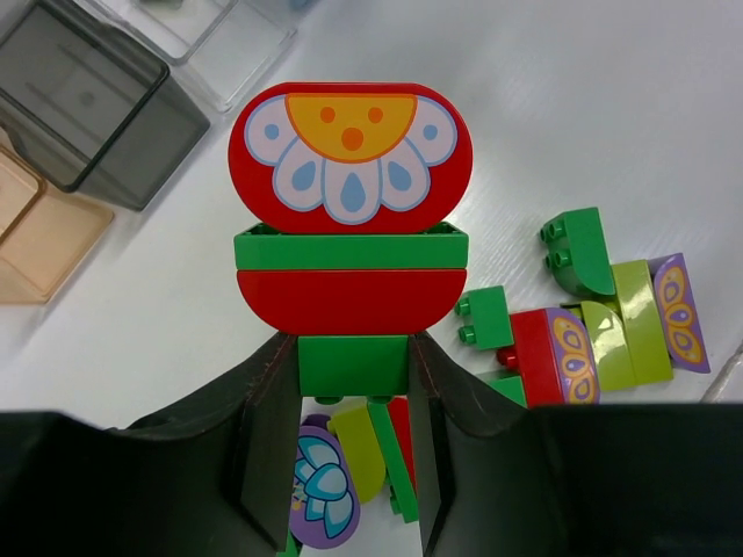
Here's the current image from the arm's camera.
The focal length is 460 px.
Q: Would it be accurate to say the green brick @ (264, 248) is farther from the camera than the small dark green lego @ (576, 260)?
A) no
B) yes
A: A
Q: Is it true that the small dark green lego @ (576, 260) is anywhere but the right half of the image?
A) yes
B) no
A: B
Q: If depth keying removed only the more distant of the small dark green lego @ (576, 260) and the green brick @ (264, 248), would the green brick @ (264, 248) stay in the picture?
A) no
B) yes
A: B
Q: Going straight to the green brick @ (264, 248) from the small dark green lego @ (576, 260), does the wrist move toward the image's left or right side?
A) right
B) left
A: B
